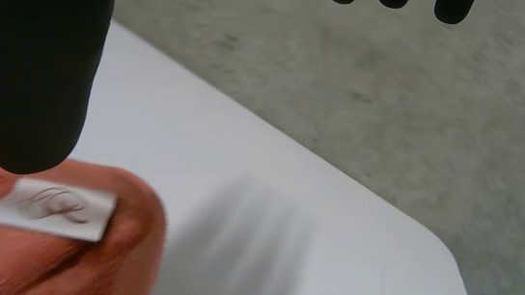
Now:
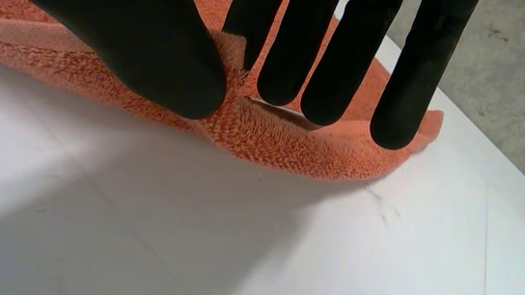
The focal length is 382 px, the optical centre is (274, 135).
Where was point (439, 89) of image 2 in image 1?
[323, 159]
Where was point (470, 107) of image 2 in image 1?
[356, 171]
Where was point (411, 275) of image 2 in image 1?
out of view
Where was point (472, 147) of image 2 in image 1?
[363, 221]
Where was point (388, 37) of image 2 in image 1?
[260, 118]
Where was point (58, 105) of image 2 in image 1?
out of view
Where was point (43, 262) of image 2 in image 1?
out of view
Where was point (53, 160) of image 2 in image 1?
out of view
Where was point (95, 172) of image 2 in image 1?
out of view
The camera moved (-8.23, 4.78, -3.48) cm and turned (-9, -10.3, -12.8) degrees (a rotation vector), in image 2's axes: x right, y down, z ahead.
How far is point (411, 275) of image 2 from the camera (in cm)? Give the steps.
Match in image 1: out of view, so can't triangulate
Depth ≈ 23.7 cm
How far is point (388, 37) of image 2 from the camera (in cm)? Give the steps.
Match in image 1: (260, 118)
Lens distortion: small
Without the rotation = (260, 118) rotated by (9, 10.3, 12.8) degrees = (340, 62)
Shift in x = 340 − 388 = -48 px
Pixels from centre = 340 − 274 = 66 px
Depth = (focal length × move right − pixels from centre × move ahead) / shift = (382 × (-8.23) − 66 × (-3.48)) / (-48) = (-3143.86 − (-229.68)) / (-48) = -2914.18 / (-48) = 60.7 cm
